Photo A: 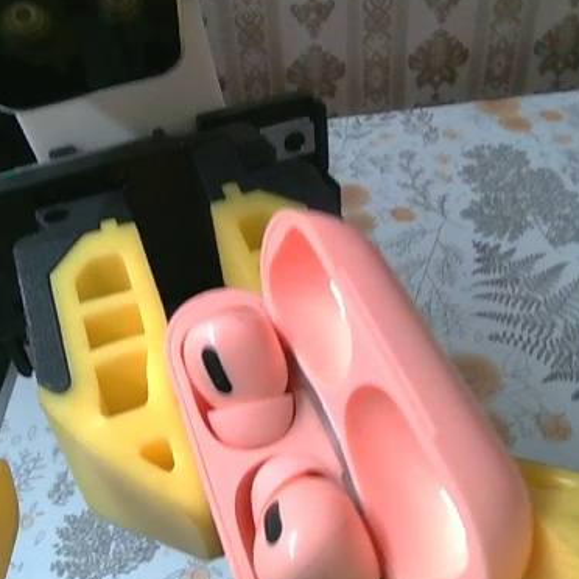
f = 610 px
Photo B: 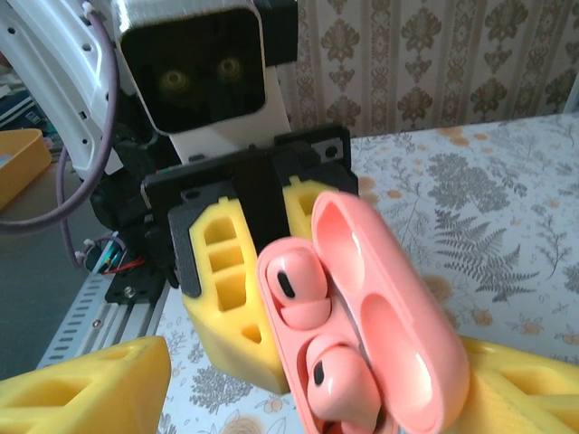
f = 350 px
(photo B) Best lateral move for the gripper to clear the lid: left.
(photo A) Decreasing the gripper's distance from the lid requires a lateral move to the right.
